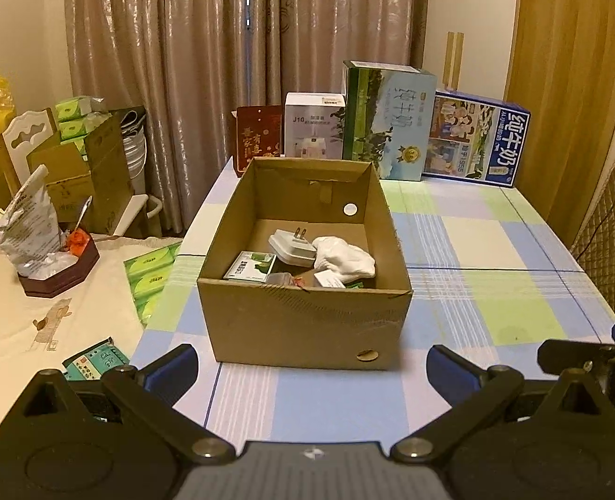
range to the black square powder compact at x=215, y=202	not in view
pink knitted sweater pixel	no pink knitted sweater visible
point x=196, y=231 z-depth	639 millimeters
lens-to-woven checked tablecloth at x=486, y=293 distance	519 millimeters
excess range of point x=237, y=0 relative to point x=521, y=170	361 millimeters
